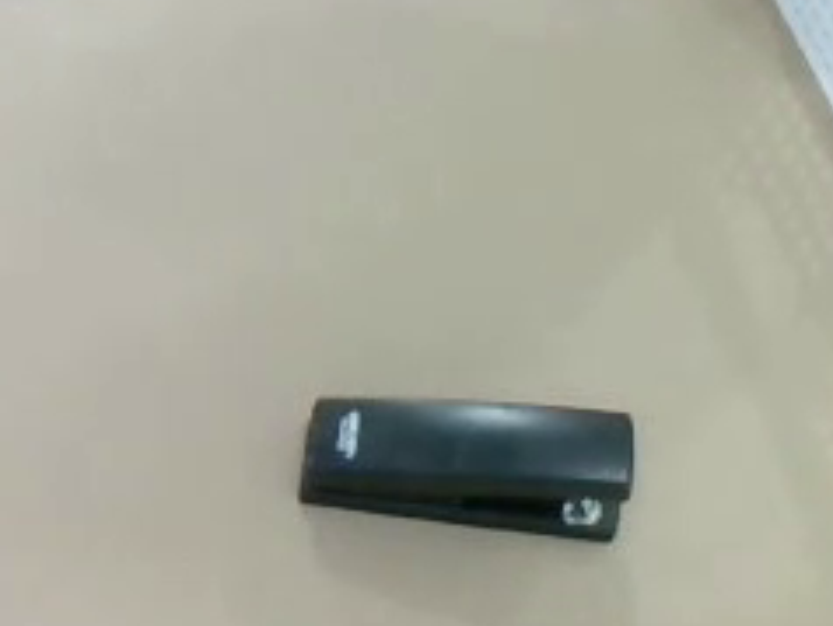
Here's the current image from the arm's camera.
How long is the stapler at its longest point? [centimetres] Answer: 11.3
How far is the stapler from where the picture was taken? [centimetres] Answer: 42.7
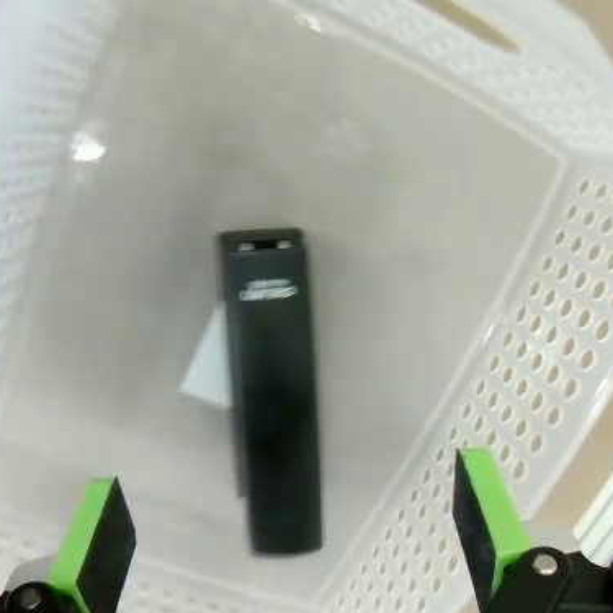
How far is the stapler from where the picture was taken? [centimetres] Answer: 19.8
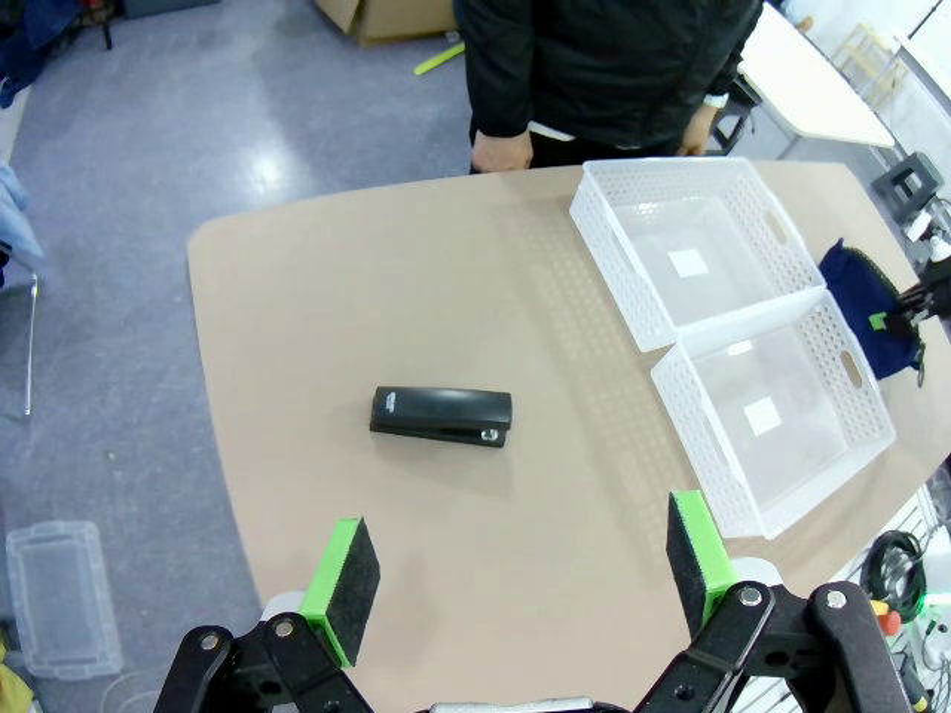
How far is the stapler from where the picture was taken? [centimetres] Answer: 42.7
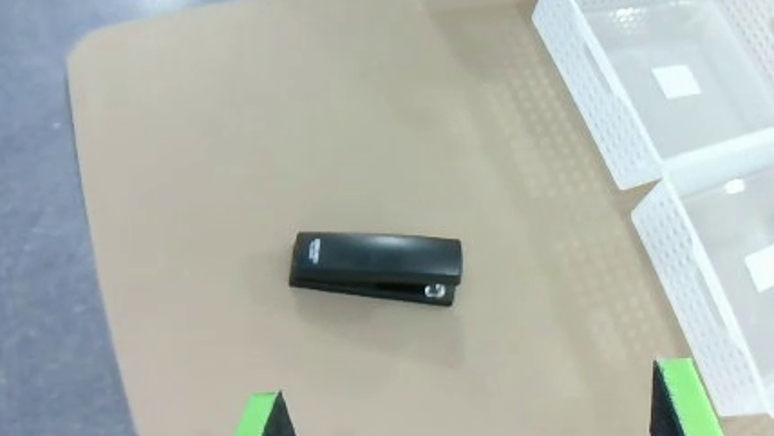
How far is the stapler from where the picture was taken? [centimetres] Answer: 42.7
